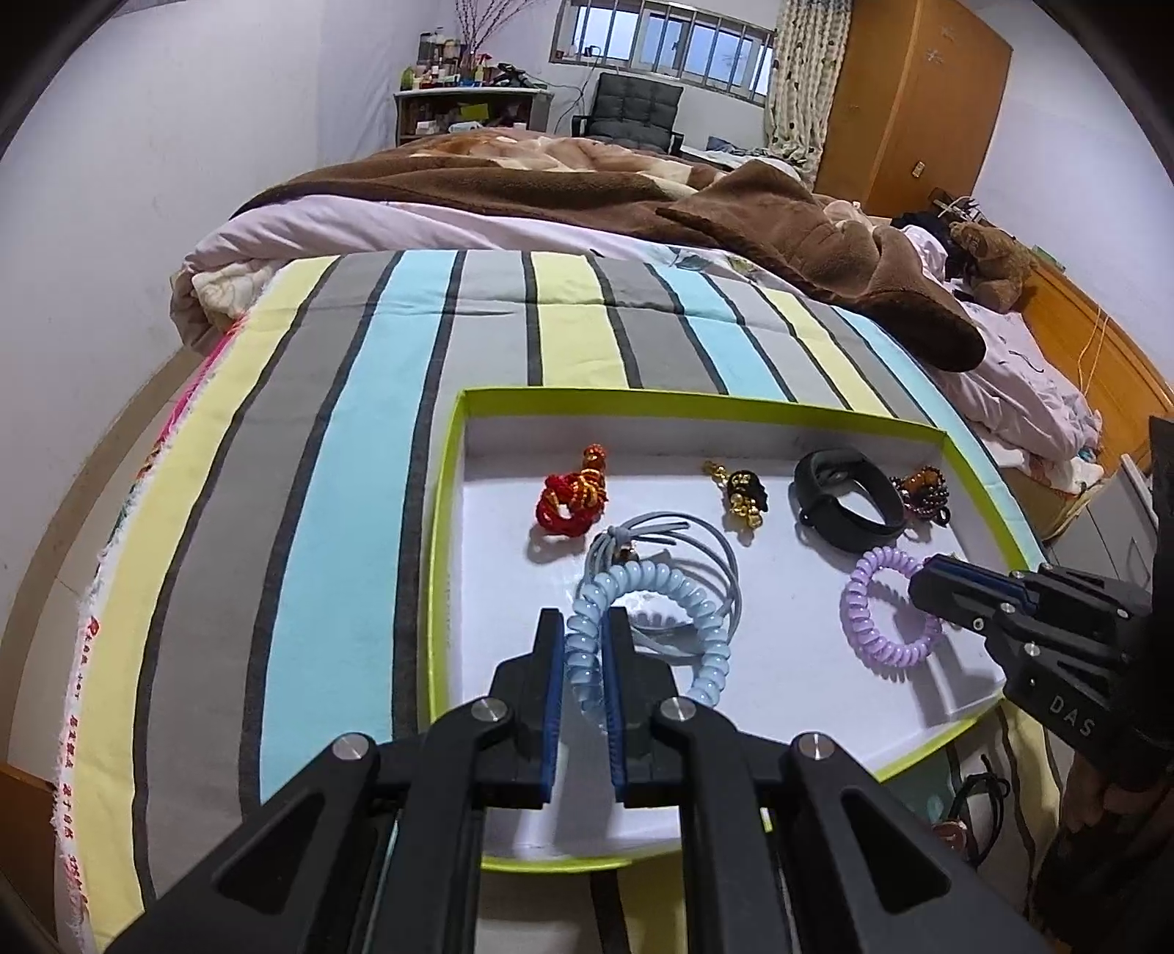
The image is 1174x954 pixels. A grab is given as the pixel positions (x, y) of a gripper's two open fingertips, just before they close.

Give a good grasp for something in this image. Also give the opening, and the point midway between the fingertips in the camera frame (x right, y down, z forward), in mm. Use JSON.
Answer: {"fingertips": [[700, 500], [779, 508]], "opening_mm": 38, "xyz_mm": [67, 0, 180]}

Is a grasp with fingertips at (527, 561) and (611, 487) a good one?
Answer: No

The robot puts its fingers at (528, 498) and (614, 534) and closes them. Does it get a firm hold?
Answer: Yes

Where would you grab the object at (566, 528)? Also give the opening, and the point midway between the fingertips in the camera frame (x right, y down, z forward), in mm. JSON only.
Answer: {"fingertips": [[509, 506], [629, 531]], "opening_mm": 44, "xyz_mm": [-4, 4, 161]}

